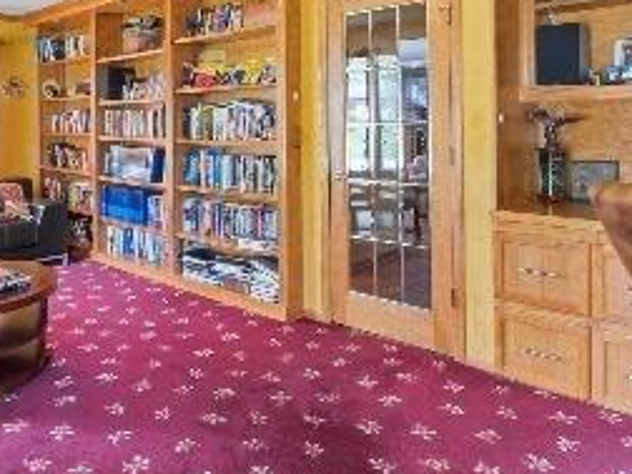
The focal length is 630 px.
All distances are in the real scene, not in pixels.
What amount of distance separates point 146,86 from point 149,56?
0.25m

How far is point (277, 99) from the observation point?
3.65 meters

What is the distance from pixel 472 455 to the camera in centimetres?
249

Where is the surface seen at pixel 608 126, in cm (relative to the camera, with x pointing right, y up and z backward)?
(135, 56, -316)

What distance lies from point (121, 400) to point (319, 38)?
7.18ft

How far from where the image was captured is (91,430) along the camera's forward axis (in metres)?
2.47

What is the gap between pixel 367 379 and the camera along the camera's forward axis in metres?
3.07

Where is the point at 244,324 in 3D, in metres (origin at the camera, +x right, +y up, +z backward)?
(-0.44, -0.47, -3.76)

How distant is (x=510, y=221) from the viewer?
118 inches

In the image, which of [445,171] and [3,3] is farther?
[3,3]

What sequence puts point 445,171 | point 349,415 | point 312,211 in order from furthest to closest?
point 312,211 > point 445,171 > point 349,415

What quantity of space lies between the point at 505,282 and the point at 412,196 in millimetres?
624

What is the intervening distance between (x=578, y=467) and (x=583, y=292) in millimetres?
721

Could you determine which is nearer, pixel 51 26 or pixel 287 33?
pixel 287 33

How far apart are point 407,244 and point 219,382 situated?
48.0 inches

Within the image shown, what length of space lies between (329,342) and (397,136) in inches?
45.2

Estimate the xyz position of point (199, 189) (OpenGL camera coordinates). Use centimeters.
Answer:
(-83, 35, -429)

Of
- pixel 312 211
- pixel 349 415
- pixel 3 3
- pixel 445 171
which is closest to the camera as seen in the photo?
pixel 349 415

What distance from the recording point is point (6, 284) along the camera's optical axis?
2703 millimetres

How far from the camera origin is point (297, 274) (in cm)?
388

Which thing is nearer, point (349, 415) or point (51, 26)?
point (349, 415)

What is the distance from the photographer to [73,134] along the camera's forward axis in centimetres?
534

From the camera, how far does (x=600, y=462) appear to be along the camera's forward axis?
8.19ft
